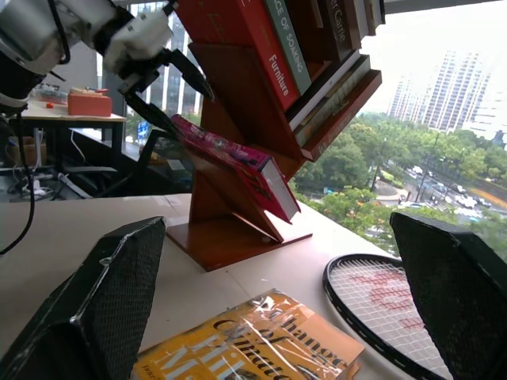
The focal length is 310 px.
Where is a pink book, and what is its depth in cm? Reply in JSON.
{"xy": [254, 166], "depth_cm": 42.0}
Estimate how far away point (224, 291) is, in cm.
46.5
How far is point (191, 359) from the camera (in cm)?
31.7
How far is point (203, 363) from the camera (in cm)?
31.3
